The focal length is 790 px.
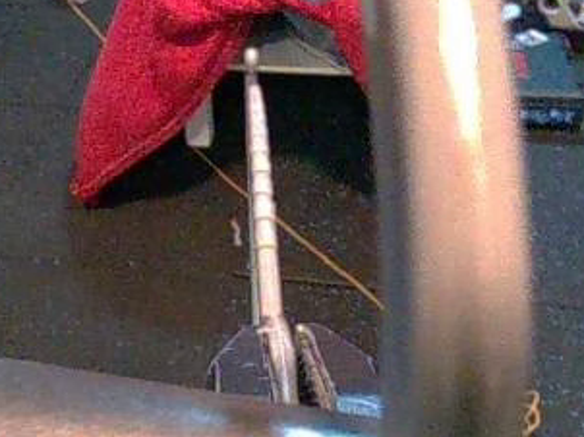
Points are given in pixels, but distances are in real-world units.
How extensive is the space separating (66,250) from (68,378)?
1.269 meters

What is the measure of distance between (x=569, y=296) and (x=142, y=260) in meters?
0.667

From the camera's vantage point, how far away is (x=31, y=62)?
67.22 inches

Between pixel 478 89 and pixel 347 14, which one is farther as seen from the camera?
pixel 347 14

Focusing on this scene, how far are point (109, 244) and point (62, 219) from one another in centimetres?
11.0

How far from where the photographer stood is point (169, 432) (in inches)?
2.92

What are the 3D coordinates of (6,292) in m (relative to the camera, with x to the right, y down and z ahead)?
(-0.460, 0.120, 1.227)

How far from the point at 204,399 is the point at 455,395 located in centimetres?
3.3

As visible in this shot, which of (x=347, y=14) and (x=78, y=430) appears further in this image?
(x=347, y=14)

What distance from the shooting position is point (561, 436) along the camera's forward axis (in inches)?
41.34

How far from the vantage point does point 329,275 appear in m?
1.251

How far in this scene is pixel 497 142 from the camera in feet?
0.186

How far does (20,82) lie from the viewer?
1657mm

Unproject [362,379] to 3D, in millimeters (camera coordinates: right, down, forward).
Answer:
(8, 20, 97)

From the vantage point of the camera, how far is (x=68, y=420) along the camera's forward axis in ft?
0.241

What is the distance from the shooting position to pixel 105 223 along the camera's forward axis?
134.5 centimetres

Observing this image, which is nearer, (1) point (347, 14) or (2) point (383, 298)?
(2) point (383, 298)

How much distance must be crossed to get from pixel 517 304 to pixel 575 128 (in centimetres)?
155.4

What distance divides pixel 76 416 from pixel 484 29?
5.0 cm

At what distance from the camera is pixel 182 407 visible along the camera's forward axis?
0.257 feet

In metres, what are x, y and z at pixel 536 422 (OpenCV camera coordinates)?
(0.317, 0.268, 1.055)
